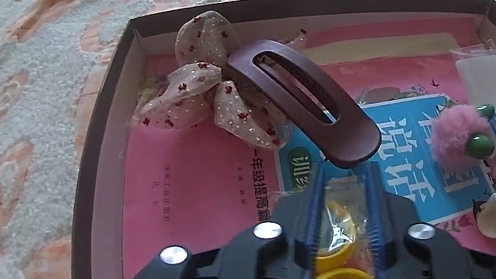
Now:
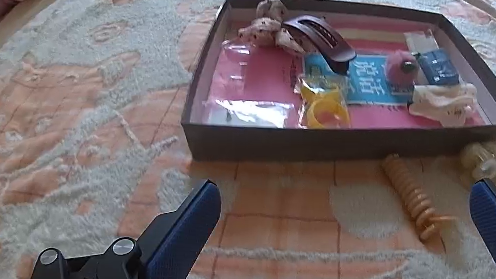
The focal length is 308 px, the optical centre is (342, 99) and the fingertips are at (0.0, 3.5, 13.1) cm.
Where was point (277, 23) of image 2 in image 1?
[215, 72]
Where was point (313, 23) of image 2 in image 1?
[283, 61]
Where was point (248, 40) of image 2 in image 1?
[163, 122]
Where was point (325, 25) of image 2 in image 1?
[306, 62]
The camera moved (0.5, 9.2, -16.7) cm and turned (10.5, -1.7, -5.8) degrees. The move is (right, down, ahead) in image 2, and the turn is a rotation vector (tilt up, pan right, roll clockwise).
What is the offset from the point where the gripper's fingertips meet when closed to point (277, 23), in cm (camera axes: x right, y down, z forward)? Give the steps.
In image 1: (215, 72)
Lens distortion: small
With the camera's turn undone = (215, 72) rotated by (-10.5, 1.7, 5.8) degrees = (226, 116)
Parallax in y = 116 - 23 = 93 px
Pixels from centre = 116 - 99 = 17 px
Depth = (focal length * move down - pixels from centre * move ahead) / parallax = (308 * 9.2 - 17 * (-16.7)) / 93 = (2833.6 - (-283.9)) / 93 = 3117.5 / 93 = 33.5 cm
Right of the camera ~ -7.3 cm
Down from the camera ~ -8.5 cm
Offset = (right, down, depth) - fingertips = (-7.3, -8.5, 33.5) - (0.0, 3.5, 13.1) = (-7.3, -12.0, 20.4) cm
Between the fingers? no
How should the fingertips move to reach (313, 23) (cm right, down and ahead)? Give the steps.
In image 1: (283, 61)
Lens distortion: small
With the camera's turn undone = (283, 61) rotated by (-10.5, 1.7, 5.8) degrees = (294, 112)
Parallax in y = 112 - 23 = 89 px
Pixels from centre = 112 - 99 = 13 px
Depth = (focal length * move down - pixels from centre * move ahead) / parallax = (308 * 9.2 - 13 * (-16.7)) / 89 = (2833.6 - (-217.1)) / 89 = 3050.7 / 89 = 34.3 cm
Right of the camera ~ -3.3 cm
Down from the camera ~ -8.7 cm
Offset = (right, down, depth) - fingertips = (-3.3, -8.7, 34.3) - (0.0, 3.5, 13.1) = (-3.3, -12.2, 21.2) cm
Between the fingers? no
